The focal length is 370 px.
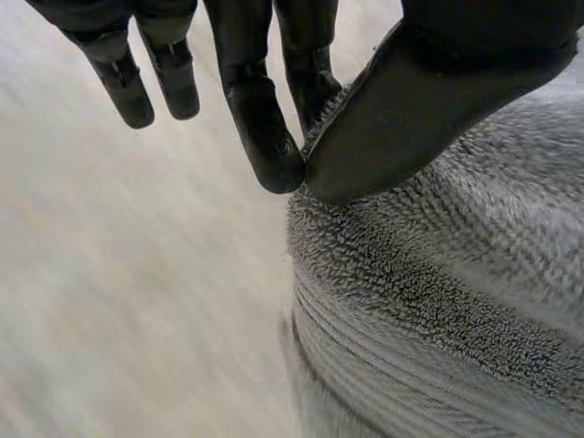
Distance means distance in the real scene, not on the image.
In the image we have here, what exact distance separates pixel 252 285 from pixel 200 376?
0.476 ft

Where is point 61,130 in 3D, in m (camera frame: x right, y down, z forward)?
(-0.334, -0.129, 0.528)

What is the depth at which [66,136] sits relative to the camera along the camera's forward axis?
20.78 inches

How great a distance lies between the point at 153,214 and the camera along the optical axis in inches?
21.09

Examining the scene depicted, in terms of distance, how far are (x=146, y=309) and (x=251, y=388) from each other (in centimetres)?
18.7

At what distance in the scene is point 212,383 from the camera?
509mm

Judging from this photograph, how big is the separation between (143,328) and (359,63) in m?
0.57

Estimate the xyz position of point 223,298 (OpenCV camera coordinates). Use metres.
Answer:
(-0.101, 0.116, 0.535)

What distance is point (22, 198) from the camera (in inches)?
19.67

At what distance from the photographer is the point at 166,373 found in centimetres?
49.9

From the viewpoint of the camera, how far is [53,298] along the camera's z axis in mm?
487

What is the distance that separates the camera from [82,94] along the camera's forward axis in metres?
0.54

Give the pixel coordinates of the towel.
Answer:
[441, 301]

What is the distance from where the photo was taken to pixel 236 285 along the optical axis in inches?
21.37

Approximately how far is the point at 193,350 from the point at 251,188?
254 mm
